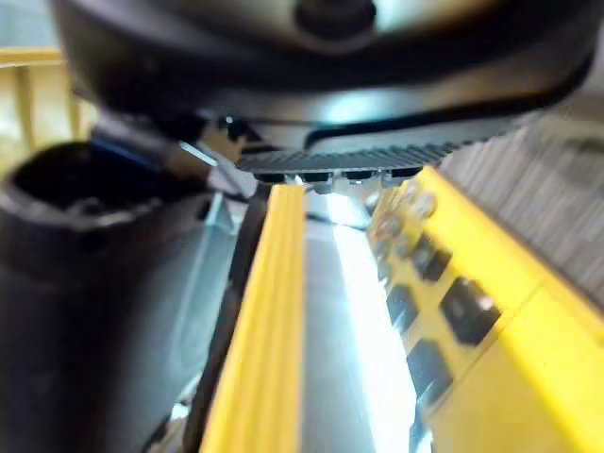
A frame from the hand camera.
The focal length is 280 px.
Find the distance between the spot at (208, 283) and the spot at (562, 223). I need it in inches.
~36.9 in
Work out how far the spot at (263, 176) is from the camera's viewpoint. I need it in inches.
3.4 in.
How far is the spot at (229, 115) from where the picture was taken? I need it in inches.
Estimated at 2.1 in.
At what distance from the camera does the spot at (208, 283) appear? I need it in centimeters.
6.3 cm.
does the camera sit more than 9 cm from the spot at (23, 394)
No
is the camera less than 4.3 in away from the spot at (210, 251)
Yes
